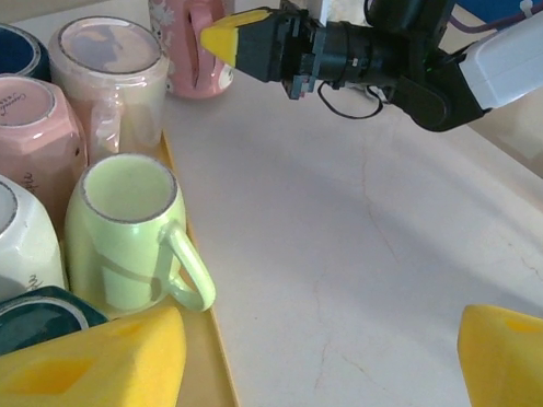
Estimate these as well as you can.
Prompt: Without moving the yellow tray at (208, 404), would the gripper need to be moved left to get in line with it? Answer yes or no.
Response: Yes.

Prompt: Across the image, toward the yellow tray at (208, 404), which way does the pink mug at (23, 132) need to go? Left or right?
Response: Right.

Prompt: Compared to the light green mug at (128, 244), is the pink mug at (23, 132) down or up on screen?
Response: Up.

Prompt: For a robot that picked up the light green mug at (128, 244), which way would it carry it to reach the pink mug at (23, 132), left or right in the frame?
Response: Left.

